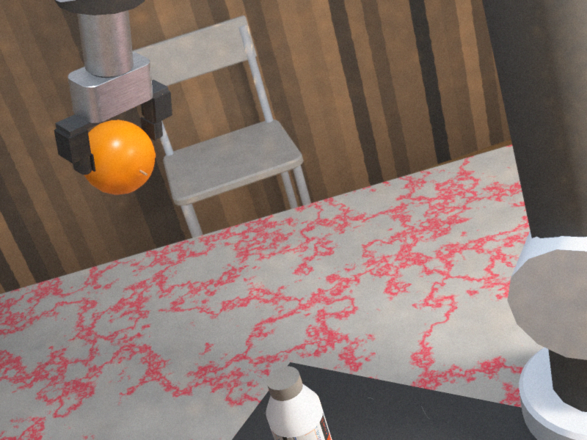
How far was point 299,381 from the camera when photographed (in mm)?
686

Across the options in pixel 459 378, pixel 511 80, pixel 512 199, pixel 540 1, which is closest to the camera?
pixel 540 1

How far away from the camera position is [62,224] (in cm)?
296.7

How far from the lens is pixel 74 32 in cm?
268.2

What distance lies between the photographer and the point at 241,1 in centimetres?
277.1

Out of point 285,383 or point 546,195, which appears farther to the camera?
point 285,383

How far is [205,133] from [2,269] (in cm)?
93.1

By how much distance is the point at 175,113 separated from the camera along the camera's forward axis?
9.473 ft

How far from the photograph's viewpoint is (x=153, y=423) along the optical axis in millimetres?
859

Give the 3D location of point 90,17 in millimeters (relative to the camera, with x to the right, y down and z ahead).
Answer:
(-183, -182, 707)

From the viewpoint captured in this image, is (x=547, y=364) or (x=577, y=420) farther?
(x=547, y=364)

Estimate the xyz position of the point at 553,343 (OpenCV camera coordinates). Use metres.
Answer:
(0.208, 0.099, 0.630)

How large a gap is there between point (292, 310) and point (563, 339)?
0.413 m

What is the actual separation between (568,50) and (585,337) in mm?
228

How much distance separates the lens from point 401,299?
3.081ft

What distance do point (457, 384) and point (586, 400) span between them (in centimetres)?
15.1

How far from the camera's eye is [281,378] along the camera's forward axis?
689 millimetres
